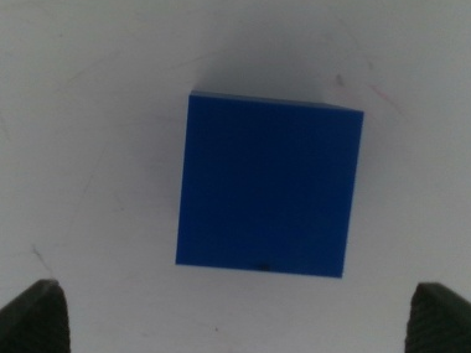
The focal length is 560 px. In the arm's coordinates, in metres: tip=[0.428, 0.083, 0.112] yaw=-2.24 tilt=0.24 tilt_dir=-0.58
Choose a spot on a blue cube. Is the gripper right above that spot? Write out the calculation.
Blue cube: at (269, 185)
Spot straight below the gripper: (234, 255)
Offset right in the picture ≈ 0.010 m
Offset up in the picture ≈ 0.022 m
Picture right, in the arm's axes = (cos(yaw), sin(yaw)) = (cos(-2.24), sin(-2.24)) = (-0.620, -0.784)
Picture up, in the arm's axes = (-sin(yaw), cos(yaw)) = (0.784, -0.620)
Move = offset right × picture right + offset up × picture up = 0.010 × (-0.620, -0.784) + 0.022 × (0.784, -0.620) = (0.011, -0.021) m
Goal = tip + move = (0.428, 0.083) + (0.011, -0.021) = (0.439, 0.062) m
Length of the move = √(0.011² + (-0.021)²) = 0.024 m
Lined up (within 0.02 m)? 0.024 ≥ 0.02, so no
